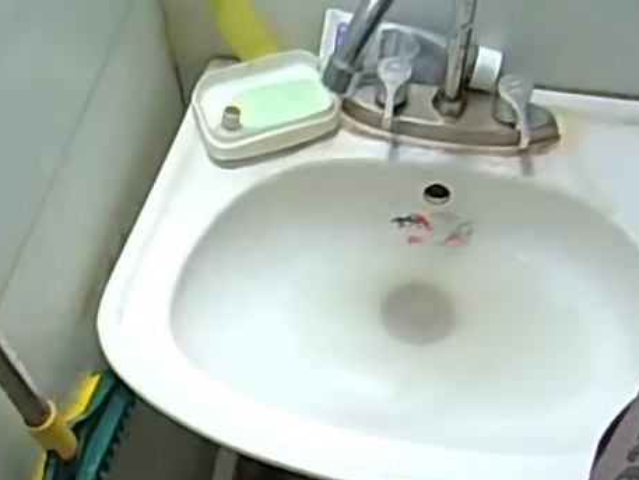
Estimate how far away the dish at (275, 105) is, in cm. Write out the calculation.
Edge pixels: (199, 135), (337, 97)
Physical size ~ 12.5 cm
Size in pixels = sqrt((337 - 199)**2 + (135 - 97)**2) = 143 px
Focal length ~ 890 px
Distance = focal length * physical size / size in pixels = 890 * 12.5 / 143 = 77.8 cm
